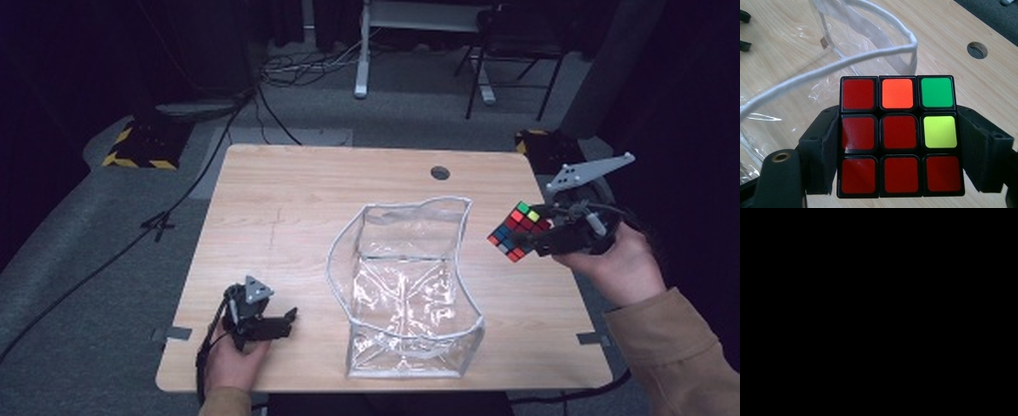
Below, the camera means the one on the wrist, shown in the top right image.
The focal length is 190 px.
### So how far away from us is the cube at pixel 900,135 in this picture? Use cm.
8.8

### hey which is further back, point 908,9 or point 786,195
point 908,9

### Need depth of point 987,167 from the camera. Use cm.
6.8

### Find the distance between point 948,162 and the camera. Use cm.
8.4

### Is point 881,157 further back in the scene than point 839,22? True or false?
False

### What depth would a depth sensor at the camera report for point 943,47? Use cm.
42.6

